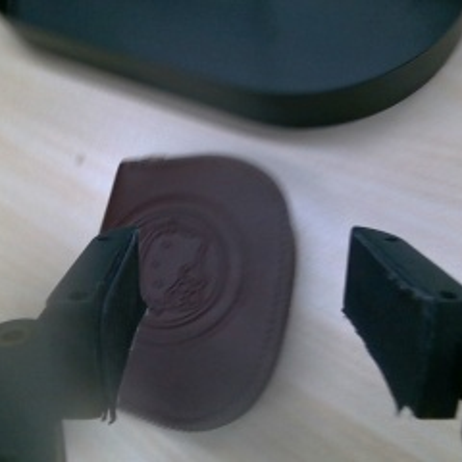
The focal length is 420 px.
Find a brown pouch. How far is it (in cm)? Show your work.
Pixel: (203, 206)
Edges: (191, 158), (216, 427)
Size in pixels = sqrt((216 - 191)^2 + (427 - 158)^2) = 270 px
Physical size: about 10.5 cm
Depth = focal length * physical size / size in pixels = 420 * 10.5 / 270 = 16.3 cm
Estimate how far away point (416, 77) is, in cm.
17.7
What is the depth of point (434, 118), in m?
0.183
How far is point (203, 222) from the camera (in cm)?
16.9
